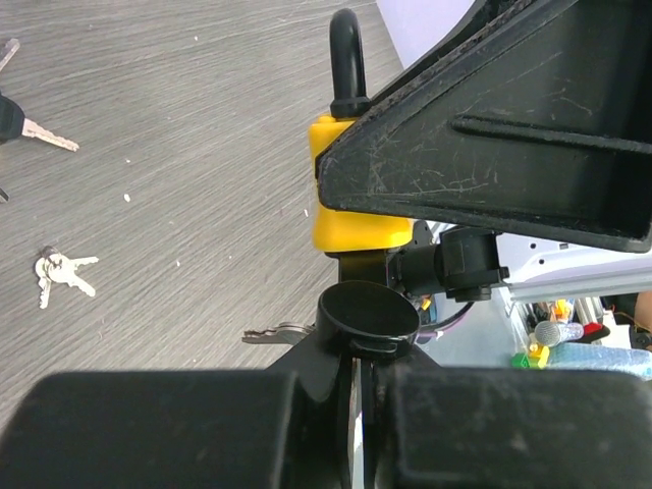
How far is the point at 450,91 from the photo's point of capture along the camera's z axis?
100mm

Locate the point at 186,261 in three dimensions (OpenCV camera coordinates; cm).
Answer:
(-11.2, 1.4, 36.9)

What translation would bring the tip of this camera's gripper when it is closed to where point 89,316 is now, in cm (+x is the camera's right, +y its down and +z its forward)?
(-16.9, 3.0, 16.1)

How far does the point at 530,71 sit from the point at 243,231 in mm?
341

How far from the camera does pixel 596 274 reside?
75.1cm

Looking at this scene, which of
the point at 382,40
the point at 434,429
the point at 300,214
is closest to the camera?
the point at 434,429

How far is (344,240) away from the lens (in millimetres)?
116

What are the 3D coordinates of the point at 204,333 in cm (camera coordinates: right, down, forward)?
(-9.8, 7.3, 36.8)

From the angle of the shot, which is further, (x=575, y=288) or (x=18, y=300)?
(x=575, y=288)

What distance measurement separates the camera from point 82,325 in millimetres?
306

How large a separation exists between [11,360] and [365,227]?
264mm

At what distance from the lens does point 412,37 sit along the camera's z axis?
707 millimetres

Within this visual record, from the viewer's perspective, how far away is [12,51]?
304 millimetres

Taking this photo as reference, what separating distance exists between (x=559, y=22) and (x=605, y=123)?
1.07 inches

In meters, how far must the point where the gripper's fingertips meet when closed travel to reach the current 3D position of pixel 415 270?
0.400

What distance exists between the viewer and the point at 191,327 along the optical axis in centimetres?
36.1

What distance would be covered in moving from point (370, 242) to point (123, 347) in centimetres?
26.8

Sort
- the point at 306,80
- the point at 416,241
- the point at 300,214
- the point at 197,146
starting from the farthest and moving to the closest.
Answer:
the point at 416,241 > the point at 306,80 > the point at 300,214 > the point at 197,146

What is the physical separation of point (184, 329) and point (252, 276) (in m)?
0.080

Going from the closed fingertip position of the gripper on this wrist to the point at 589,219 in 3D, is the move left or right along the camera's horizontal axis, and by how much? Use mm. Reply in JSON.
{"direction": "right", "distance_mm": 58}

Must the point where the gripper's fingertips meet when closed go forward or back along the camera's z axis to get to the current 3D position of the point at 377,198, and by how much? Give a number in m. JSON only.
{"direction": "back", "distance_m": 0.042}

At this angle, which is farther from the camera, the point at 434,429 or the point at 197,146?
the point at 197,146

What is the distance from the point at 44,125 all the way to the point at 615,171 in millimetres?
340

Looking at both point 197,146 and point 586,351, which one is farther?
point 586,351

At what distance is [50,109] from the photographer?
31.7cm

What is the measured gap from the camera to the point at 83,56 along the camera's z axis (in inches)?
13.34

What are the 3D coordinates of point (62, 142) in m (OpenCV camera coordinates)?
(-0.178, -0.070, 0.315)
